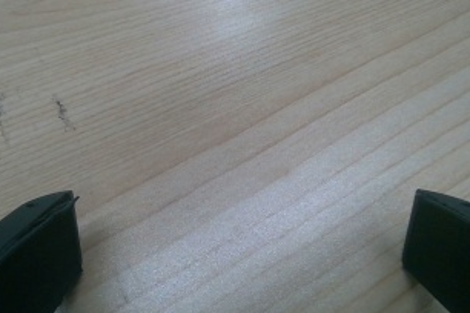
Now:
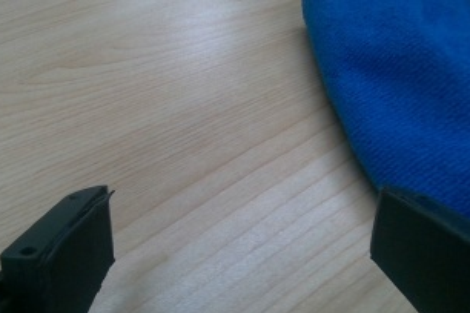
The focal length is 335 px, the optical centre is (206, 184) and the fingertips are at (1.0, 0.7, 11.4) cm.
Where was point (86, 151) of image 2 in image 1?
[180, 55]
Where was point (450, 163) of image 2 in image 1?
out of view
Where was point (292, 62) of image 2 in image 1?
out of view
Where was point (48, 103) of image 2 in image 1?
[132, 4]
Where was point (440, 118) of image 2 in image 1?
out of view
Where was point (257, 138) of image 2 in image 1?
[380, 49]
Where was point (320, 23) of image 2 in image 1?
out of view
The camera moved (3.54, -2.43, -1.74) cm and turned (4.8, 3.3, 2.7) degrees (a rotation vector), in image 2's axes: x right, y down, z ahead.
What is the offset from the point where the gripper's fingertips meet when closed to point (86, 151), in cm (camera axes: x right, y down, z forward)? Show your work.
In image 1: (180, 55)
Lens distortion: small
With the camera's turn undone = (180, 55) rotated by (-4.8, -3.3, -2.7) degrees = (156, 87)
Shift in x = 156 - 86 = 70 px
Pixels from centre = 156 - 206 = -50 px
Depth = (focal length * move right - pixels from centre * move ahead) / shift = (335 * 3.54 - (-50) * (-1.74)) / 70 = (1185.9 - 87) / 70 = 1098.9 / 70 = 15.7 cm
Right of the camera = (x - centre x) * depth / focal length = (86 - 206) * 15.7 / 335 = -5.6 cm
Down from the camera = (y - centre y) * depth / focal length = (151 - 184) * 15.7 / 335 = -1.5 cm
Offset = (right, down, depth) - fingertips = (-5.6, -1.5, 15.7) - (1.0, 0.7, 11.4) = (-6.6, -2.2, 4.3) cm
If I closed now, would that point be between the fingertips? no
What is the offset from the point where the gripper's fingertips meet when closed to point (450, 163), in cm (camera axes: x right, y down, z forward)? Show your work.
In image 1: out of view, so can't triangulate
Estimated depth: about 12.5 cm
Right of the camera = (x - centre x) * depth / focal length = (450 - 206) * 12.5 / 335 = 9.1 cm
Down from the camera = (y - centre y) * depth / focal length = (163 - 184) * 12.5 / 335 = -0.8 cm
Offset = (right, down, depth) - fingertips = (9.1, -0.8, 12.5) - (1.0, 0.7, 11.4) = (8.1, -1.5, 1.1) cm
If I closed now, would that point be between the fingertips? no
